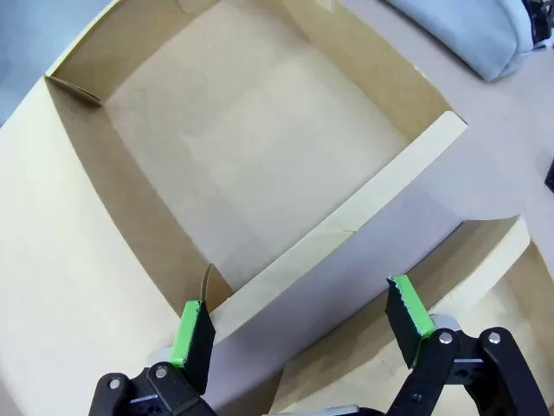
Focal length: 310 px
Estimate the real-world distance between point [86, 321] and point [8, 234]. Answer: 9.5 centimetres
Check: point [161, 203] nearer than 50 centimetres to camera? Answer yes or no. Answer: yes
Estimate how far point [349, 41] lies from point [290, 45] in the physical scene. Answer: 6.9 centimetres
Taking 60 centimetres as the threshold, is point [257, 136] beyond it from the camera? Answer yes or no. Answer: no
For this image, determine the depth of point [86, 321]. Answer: 16.2 centimetres
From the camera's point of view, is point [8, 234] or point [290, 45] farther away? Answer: point [290, 45]
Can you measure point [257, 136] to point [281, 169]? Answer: 3.4 centimetres
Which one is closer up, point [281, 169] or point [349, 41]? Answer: point [349, 41]
